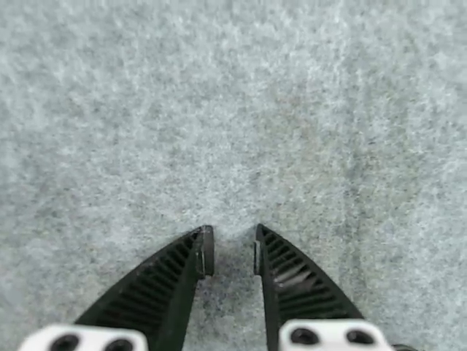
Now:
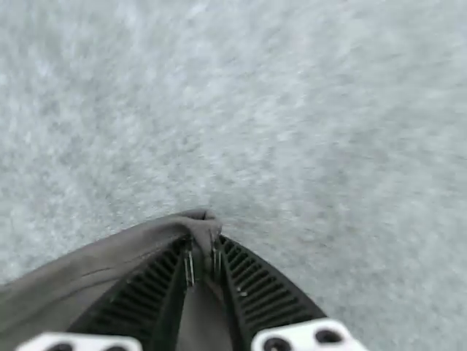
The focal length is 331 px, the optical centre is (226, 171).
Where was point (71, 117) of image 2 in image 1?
[373, 186]
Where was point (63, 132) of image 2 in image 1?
[354, 200]
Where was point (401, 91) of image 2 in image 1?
out of view
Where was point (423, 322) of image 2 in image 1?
out of view
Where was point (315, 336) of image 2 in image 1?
on the gripper
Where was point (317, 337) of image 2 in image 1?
on the gripper
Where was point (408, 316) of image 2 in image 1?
out of view
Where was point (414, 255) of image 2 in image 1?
out of view
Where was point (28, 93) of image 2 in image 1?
[347, 145]
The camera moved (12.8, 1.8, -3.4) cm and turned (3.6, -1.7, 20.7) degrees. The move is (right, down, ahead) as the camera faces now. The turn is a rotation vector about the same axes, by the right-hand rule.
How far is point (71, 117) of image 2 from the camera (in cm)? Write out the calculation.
Match in image 1: (373, 186)
Lens distortion: small
Corrected for the turn = (373, 186) rotated by (-3.6, 1.7, -20.7) degrees = (384, 151)
Disparity in x = 384 - 71 = 313 px
Pixels from centre = 384 - 226 = 158 px
Depth = (focal length · move right - pixels from centre · move ahead) / disparity = (331 · 12.8 - 158 · (-3.4)) / 313 = (4236.8 - (-537.2)) / 313 = 4774 / 313 = 15.3 cm
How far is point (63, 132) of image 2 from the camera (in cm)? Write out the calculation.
Match in image 1: (354, 200)
Lens distortion: small
Corrected for the turn = (354, 200) rotated by (-3.6, 1.7, -20.7) degrees = (371, 171)
Disparity in x = 371 - 63 = 308 px
Pixels from centre = 371 - 226 = 145 px
Depth = (focal length · move right - pixels from centre · move ahead) / disparity = (331 · 12.8 - 145 · (-3.4)) / 308 = (4236.8 - (-493)) / 308 = 4729.8 / 308 = 15.4 cm
